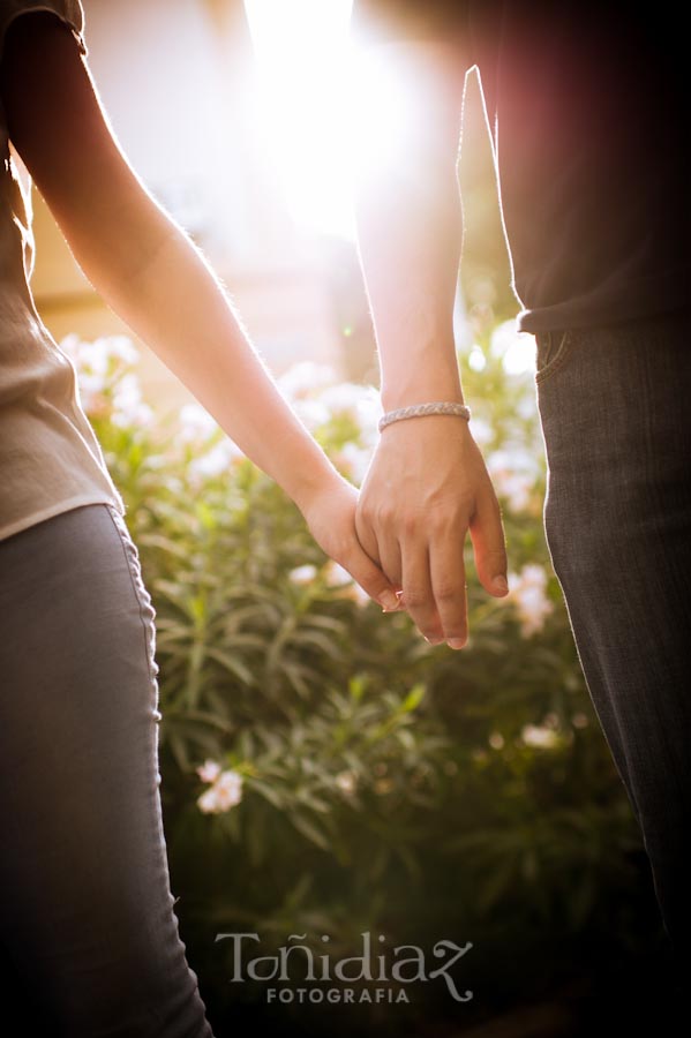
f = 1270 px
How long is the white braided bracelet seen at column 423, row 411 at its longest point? 6.7 cm end to end.
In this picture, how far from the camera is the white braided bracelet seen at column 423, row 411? About 94.8 cm from the camera.
